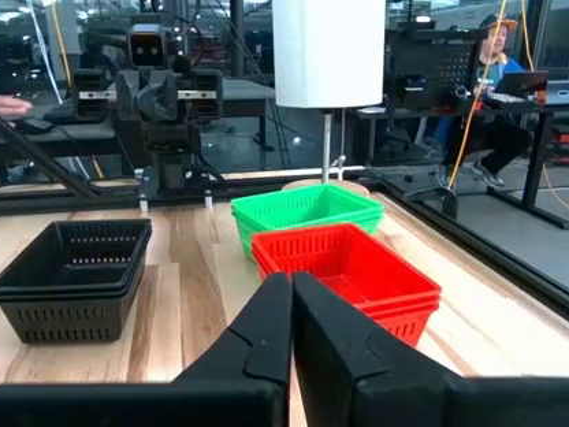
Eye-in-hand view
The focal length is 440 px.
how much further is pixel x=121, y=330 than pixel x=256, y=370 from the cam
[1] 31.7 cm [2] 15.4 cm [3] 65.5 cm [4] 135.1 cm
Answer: [1]
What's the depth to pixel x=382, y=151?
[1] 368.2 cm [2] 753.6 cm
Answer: [1]
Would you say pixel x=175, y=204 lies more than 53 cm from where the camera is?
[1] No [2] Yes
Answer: [2]
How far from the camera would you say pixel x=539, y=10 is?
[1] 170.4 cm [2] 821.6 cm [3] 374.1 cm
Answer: [3]
